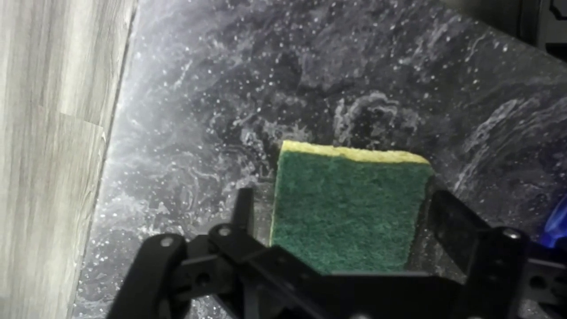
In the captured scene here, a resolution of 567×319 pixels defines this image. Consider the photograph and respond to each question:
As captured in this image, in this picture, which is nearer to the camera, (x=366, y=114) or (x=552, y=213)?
(x=366, y=114)

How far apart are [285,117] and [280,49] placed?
31 mm

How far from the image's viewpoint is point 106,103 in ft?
3.56

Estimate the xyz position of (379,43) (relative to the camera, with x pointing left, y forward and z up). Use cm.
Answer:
(-4.2, 14.3, 5.2)

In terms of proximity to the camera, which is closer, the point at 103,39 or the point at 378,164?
the point at 378,164

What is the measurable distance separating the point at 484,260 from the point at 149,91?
14.7cm

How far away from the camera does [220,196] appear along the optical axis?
17.3 centimetres

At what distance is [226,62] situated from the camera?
0.14m

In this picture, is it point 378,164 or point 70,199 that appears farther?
point 70,199

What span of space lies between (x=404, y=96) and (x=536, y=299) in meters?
0.09

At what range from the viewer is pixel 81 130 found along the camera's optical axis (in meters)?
1.15

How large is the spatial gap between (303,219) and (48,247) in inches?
60.29

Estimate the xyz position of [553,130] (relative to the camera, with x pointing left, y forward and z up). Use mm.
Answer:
(-133, 160, 15)

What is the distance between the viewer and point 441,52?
145 mm

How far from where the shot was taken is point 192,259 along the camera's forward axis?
0.11 metres

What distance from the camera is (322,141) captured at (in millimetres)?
161

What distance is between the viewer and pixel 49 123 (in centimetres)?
113.4

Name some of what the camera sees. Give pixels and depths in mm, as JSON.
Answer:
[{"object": "worktop", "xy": [199, 88], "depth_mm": 150}, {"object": "floor", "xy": [53, 177], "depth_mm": 1220}, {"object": "sponge", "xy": [349, 208], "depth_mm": 165}]
